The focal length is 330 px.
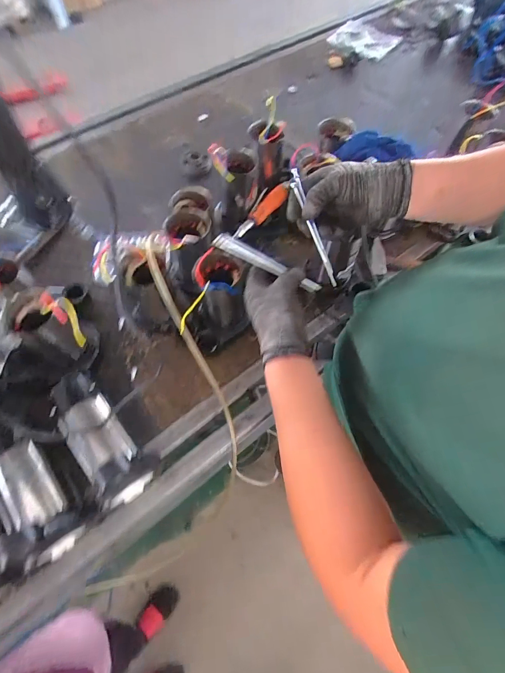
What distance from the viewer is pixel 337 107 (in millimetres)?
1122

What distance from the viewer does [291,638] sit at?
3.748ft

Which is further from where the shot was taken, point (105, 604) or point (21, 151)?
point (105, 604)

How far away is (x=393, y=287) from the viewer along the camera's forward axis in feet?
1.351

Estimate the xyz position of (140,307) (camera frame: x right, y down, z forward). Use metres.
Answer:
(-0.233, -0.060, 0.686)

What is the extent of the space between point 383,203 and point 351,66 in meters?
1.122

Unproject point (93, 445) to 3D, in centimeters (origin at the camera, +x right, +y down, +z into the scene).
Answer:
(-26.5, 18.2, 55.0)

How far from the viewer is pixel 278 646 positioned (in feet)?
3.699

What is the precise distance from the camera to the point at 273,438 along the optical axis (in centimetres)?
138.2

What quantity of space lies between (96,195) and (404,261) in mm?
824

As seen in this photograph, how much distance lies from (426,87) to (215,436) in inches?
56.13

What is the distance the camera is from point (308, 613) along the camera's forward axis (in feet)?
3.864

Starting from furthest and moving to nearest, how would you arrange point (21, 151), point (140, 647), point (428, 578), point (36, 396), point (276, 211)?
point (140, 647), point (276, 211), point (36, 396), point (21, 151), point (428, 578)

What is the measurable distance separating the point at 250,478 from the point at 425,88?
5.242 ft

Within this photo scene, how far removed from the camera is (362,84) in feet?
3.762

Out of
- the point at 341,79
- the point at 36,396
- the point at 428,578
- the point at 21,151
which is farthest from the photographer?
the point at 341,79

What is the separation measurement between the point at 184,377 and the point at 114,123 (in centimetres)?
95.8

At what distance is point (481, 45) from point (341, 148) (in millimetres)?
1037

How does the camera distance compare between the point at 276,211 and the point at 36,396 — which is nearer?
the point at 36,396

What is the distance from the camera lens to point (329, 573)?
11.56 inches

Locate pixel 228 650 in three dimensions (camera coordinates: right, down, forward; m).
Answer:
(-0.081, 1.049, 1.103)

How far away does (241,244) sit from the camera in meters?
0.460

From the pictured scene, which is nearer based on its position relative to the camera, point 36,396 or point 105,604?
point 36,396
